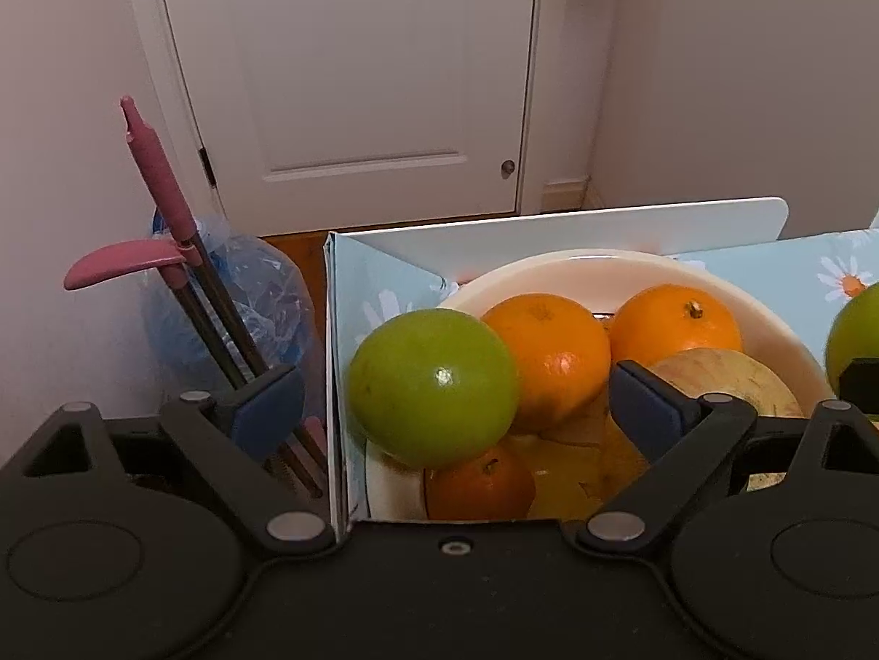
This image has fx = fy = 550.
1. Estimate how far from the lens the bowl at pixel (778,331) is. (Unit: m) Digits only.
0.222
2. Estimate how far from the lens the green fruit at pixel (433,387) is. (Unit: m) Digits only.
0.153
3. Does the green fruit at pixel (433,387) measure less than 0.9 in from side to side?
No.
